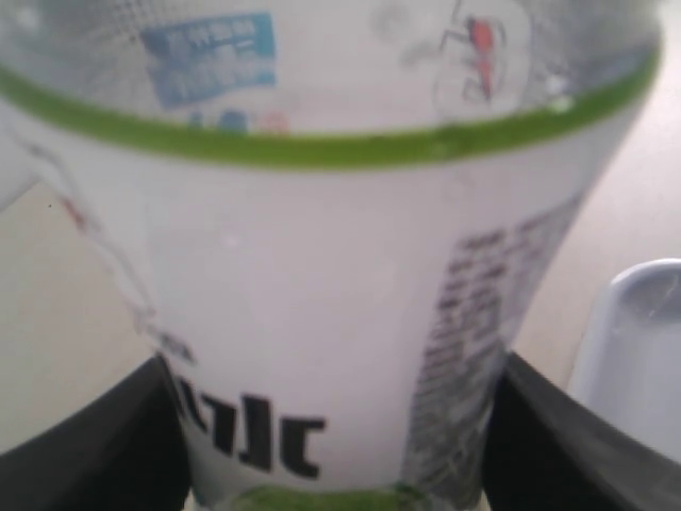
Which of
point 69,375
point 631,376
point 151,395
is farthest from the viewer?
point 69,375

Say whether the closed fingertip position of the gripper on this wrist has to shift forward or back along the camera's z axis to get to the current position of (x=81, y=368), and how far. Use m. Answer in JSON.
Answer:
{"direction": "forward", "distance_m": 0.110}

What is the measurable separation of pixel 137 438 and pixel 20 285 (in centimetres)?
24.4

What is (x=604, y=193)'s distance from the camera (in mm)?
233

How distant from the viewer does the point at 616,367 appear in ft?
0.552

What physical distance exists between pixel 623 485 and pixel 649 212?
0.185 metres

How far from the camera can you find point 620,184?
23.5 cm

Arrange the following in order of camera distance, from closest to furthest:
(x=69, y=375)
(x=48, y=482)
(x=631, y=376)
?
1. (x=48, y=482)
2. (x=631, y=376)
3. (x=69, y=375)

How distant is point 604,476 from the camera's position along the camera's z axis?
6.7 centimetres

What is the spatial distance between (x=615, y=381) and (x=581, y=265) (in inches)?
2.08

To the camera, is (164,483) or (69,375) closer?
(164,483)

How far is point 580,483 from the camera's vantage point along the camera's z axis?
0.068m

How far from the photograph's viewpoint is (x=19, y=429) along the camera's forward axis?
0.698ft

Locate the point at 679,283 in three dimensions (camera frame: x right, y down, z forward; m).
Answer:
(0.118, 0.018, 0.183)

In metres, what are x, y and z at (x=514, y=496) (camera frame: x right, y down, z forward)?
(0.031, 0.046, 0.092)

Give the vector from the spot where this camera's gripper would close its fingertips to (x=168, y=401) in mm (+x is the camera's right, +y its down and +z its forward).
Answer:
(-30, -3, -30)

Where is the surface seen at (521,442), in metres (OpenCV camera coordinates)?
(0.031, 0.035, 0.089)

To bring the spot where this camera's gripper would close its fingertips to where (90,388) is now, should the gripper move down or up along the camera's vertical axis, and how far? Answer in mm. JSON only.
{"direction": "down", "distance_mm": 33}

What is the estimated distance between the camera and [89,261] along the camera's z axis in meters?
0.284

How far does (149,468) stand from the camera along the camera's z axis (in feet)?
0.275

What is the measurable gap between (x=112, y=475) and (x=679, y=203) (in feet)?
0.760

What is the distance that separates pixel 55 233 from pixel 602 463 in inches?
12.30

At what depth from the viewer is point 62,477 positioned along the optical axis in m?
0.064

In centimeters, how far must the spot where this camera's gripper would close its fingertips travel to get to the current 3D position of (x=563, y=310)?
10.9

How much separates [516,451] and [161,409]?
0.061m

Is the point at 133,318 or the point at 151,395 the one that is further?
the point at 133,318
